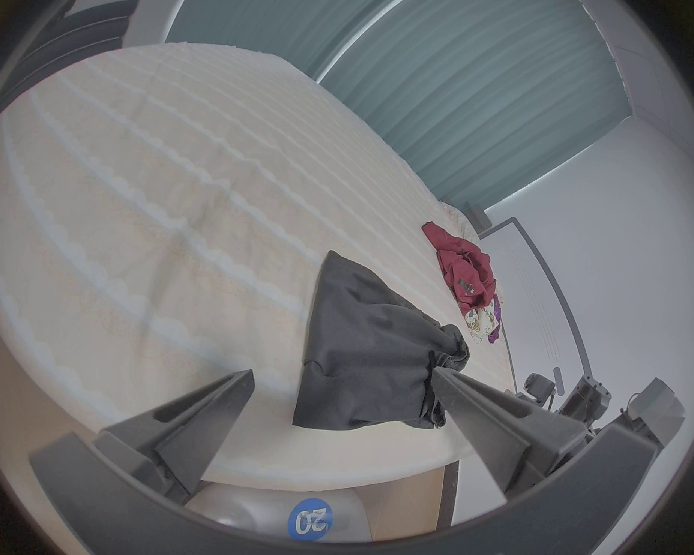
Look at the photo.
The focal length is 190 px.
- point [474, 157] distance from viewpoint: 51 inches
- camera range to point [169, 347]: 4 inches
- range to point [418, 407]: 9 inches
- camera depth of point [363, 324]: 9 inches
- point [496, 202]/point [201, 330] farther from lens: Point [496, 202]
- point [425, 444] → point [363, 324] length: 9 inches
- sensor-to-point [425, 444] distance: 9 inches
